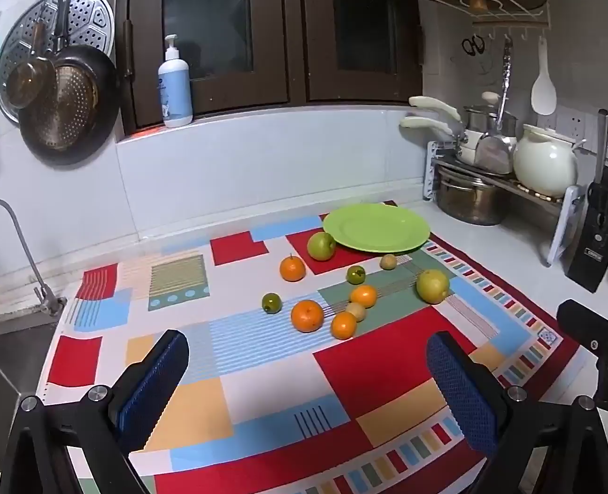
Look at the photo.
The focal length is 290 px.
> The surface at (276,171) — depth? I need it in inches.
23.0
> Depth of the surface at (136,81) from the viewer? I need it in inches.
17.4
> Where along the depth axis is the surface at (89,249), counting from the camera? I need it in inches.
19.1
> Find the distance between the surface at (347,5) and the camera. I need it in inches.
20.3
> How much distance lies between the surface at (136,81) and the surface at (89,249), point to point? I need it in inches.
14.3
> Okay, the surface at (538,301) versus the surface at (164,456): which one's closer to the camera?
surface at (164,456)
